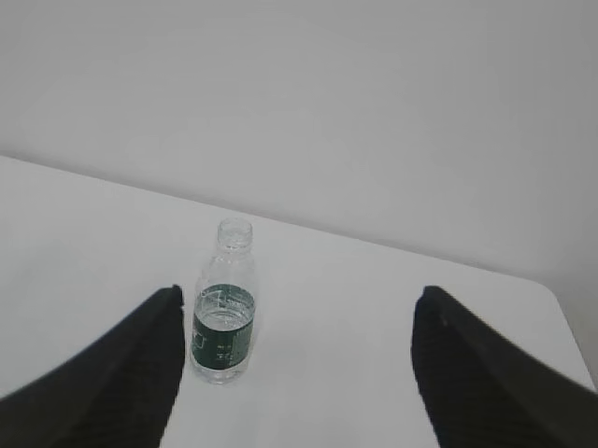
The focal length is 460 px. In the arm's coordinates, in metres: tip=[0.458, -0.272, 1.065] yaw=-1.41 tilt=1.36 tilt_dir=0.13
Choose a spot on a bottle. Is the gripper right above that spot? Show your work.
Bottle: at (224, 303)
Going straight down, the gripper lands: below the image
Gap right in the image ≈ -0.022 m
Gap up in the image ≈ 0.195 m
Image right, in the arm's axes = (cos(yaw), sin(yaw)) = (cos(-1.41), sin(-1.41)) = (0.160, -0.987)
Image up, in the arm's axes = (-sin(yaw), cos(yaw)) = (0.987, 0.160)
Move = gap right × image right + gap up × image up = -0.022 × (0.160, -0.987) + 0.195 × (0.987, 0.160) = (0.189, 0.053) m
Goal = tip + move = (0.458, -0.272) + (0.189, 0.053) = (0.647, -0.219) m
Length of the move = √(0.189² + 0.053²) = 0.196 m
Lined up (within 0.02 m)? 0.196 ≥ 0.02, so no
